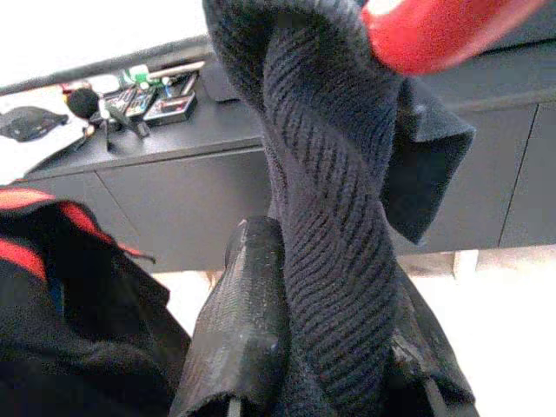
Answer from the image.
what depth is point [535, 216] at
25.7 inches

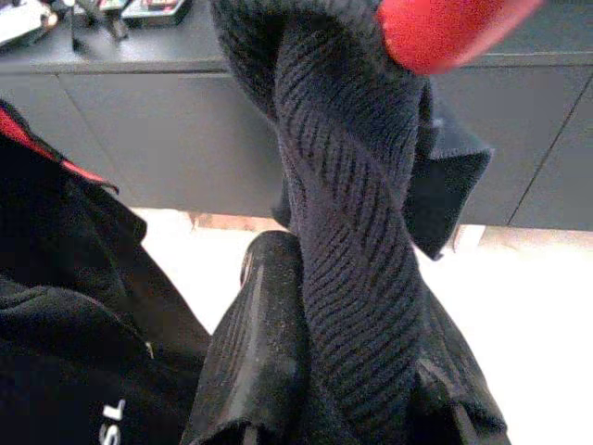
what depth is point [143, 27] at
24.0 inches

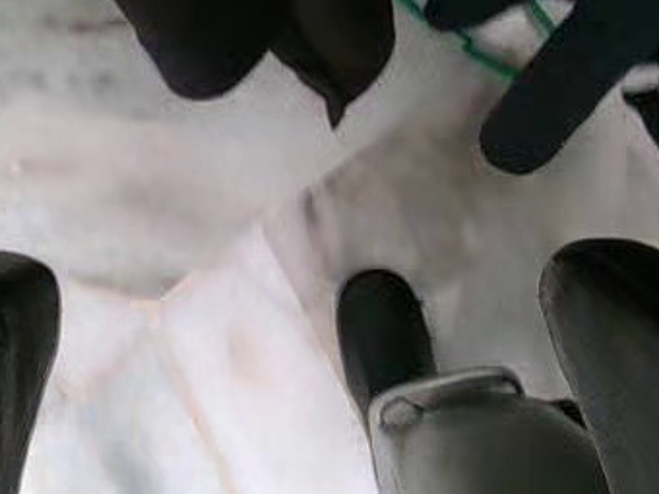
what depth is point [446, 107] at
25.3 inches

